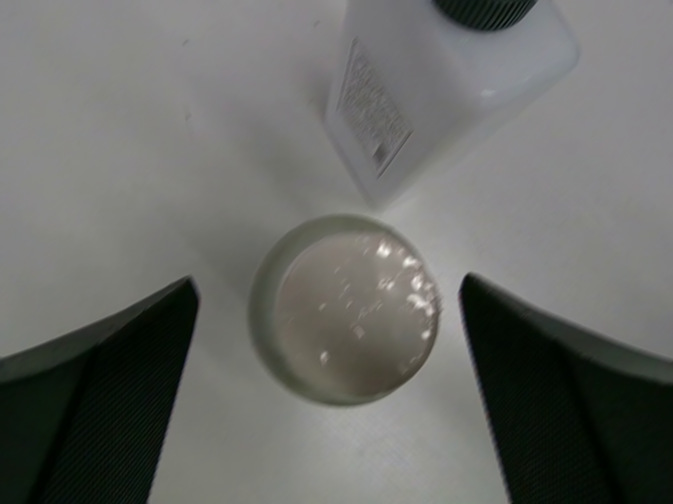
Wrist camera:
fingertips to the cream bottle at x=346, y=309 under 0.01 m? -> No.
